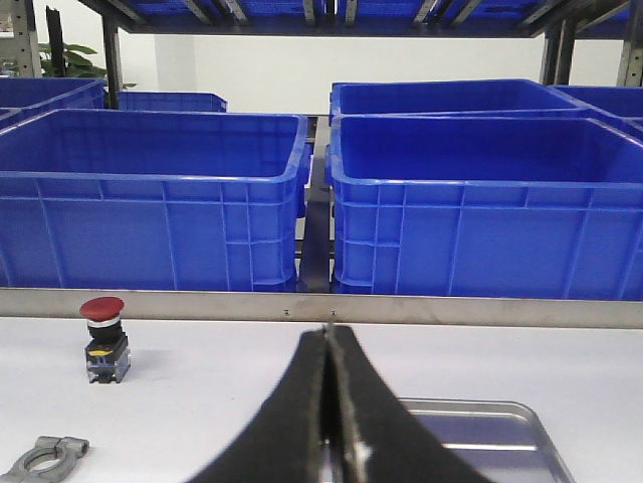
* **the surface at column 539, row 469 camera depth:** 37 centimetres.
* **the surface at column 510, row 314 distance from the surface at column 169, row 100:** 186 centimetres.
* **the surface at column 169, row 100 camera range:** 210 centimetres.
